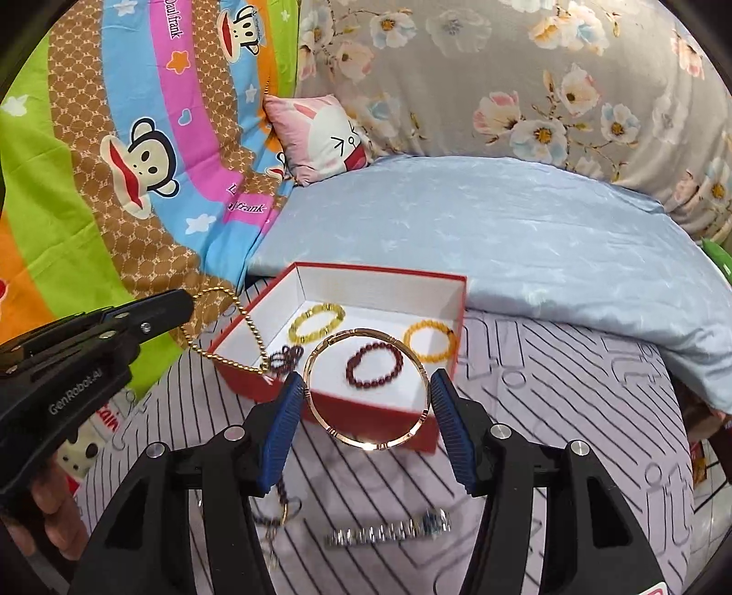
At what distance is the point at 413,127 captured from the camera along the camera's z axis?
0.907 m

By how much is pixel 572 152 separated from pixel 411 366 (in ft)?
3.356

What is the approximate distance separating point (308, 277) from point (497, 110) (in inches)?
35.64

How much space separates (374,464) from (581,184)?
1.030m

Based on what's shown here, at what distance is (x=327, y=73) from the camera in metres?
0.831

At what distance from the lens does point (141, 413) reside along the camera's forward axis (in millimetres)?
256

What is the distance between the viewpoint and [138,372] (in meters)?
0.289

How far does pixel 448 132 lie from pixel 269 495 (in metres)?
1.122

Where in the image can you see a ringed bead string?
(284, 508)

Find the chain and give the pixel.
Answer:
(247, 327)

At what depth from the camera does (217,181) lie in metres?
0.544

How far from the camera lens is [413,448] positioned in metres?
0.217

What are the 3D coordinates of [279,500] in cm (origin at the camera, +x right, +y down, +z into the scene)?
(-7.4, 16.2, 19.0)

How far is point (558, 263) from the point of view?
1.199 feet

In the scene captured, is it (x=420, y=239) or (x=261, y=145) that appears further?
(x=261, y=145)

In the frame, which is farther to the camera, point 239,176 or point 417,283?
point 239,176

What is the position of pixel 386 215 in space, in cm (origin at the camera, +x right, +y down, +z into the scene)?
(3.9, -18.6, 55.0)

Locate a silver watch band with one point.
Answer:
(389, 531)

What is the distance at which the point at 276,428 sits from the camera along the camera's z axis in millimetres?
82

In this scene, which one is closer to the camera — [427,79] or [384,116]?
[427,79]

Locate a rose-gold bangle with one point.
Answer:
(366, 389)
